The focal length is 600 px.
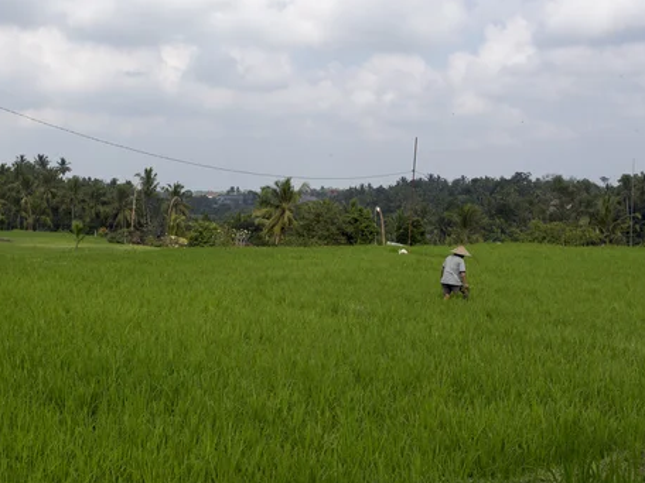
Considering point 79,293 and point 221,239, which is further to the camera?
point 221,239

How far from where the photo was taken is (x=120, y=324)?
22.1ft

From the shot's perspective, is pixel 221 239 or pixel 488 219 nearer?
pixel 221 239

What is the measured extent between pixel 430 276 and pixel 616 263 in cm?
793

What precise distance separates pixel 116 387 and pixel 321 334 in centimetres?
287

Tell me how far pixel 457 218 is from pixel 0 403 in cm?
4995

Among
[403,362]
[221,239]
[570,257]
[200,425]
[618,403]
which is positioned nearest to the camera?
[200,425]

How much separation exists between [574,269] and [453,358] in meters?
13.0

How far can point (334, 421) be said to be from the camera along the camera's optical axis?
3.79m

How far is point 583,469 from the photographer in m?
2.68

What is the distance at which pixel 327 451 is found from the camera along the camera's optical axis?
3199mm

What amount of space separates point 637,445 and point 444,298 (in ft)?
23.5

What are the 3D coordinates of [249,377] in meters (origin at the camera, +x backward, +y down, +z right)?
(-4.64, 1.05, -0.56)

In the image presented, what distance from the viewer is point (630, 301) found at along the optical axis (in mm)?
10950

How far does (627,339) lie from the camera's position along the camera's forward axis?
7.27 metres

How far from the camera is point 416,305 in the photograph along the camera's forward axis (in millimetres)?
9467

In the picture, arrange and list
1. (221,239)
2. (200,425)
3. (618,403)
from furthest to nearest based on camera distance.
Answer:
(221,239)
(618,403)
(200,425)

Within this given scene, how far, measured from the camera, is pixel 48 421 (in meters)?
3.35

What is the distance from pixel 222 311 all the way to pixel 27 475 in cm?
543

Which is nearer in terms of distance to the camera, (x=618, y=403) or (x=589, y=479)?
(x=589, y=479)

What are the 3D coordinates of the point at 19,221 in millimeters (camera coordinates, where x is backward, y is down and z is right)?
(-61525, -2143, -31934)

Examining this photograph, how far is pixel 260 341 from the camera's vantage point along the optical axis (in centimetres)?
631

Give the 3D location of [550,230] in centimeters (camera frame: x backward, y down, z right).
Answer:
(-4424, -77, 1622)
